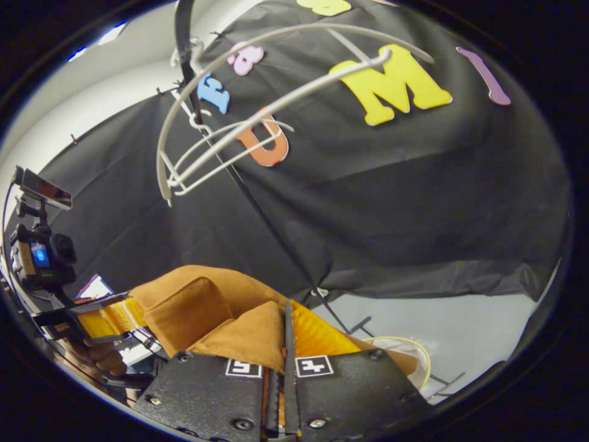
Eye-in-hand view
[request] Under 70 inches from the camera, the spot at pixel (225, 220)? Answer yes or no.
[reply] yes
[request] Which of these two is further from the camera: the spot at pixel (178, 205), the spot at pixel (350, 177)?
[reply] spot at pixel (178, 205)
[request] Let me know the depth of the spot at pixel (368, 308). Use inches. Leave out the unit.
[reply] 43.5
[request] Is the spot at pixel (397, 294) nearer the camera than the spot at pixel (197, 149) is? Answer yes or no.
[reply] no
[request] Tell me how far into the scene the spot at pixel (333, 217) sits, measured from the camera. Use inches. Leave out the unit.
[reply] 35.1
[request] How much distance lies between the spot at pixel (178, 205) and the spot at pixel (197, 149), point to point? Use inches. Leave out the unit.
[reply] 15.1
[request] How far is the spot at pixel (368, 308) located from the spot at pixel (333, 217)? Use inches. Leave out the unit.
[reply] 29.9
